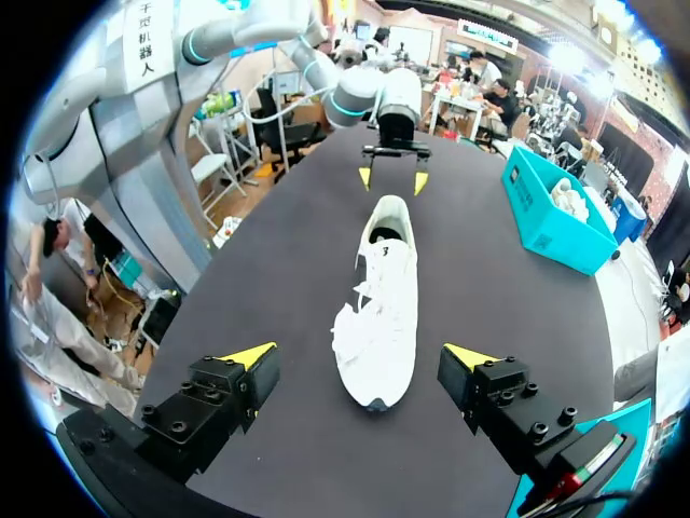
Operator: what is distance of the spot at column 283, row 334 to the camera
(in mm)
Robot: around 314 mm
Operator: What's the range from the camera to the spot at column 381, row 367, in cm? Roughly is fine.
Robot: around 23 cm
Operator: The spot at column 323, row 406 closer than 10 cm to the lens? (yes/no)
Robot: no
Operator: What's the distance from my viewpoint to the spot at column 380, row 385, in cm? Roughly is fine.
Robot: around 23 cm
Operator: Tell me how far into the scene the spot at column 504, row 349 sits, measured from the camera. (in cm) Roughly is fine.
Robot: around 30 cm
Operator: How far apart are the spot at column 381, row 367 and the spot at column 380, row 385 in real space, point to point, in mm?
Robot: around 21 mm
